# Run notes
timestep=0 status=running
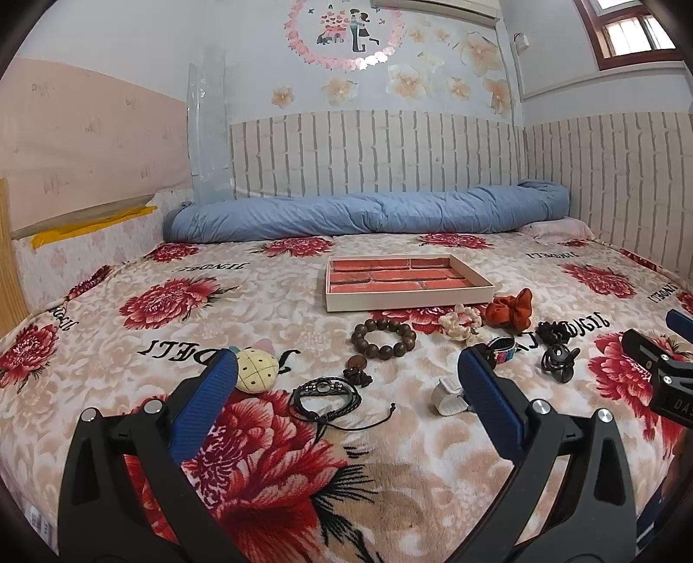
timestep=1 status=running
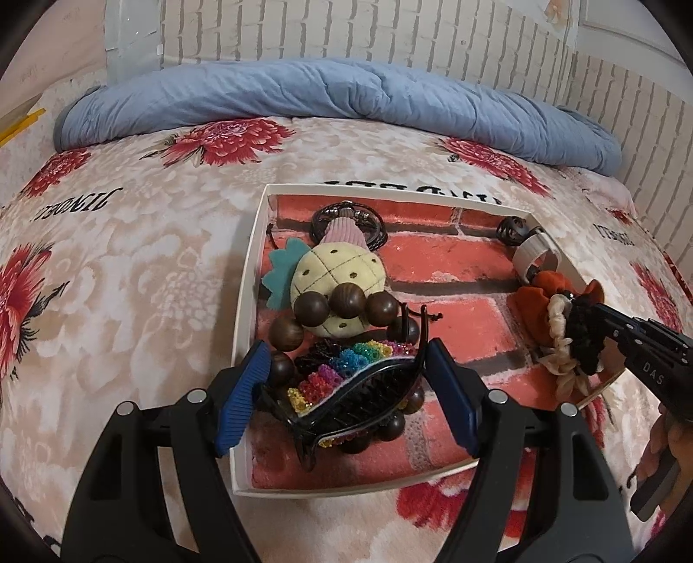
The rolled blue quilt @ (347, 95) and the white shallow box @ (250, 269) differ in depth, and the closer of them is the white shallow box.
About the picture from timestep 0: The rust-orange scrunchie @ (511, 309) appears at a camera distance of 39.0 cm.
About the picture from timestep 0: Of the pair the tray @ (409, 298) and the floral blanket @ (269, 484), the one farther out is the tray.
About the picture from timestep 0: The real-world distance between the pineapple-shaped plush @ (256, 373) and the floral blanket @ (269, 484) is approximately 13.3 cm.
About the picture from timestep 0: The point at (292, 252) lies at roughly 85.3 cm from the camera.
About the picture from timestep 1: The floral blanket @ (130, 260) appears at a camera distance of 18.9 cm.
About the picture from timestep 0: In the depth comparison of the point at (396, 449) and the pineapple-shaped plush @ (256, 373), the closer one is the point at (396, 449).
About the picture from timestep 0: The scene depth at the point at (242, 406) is 25.6 cm.
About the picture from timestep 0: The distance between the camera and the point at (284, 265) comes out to 74.5 cm.
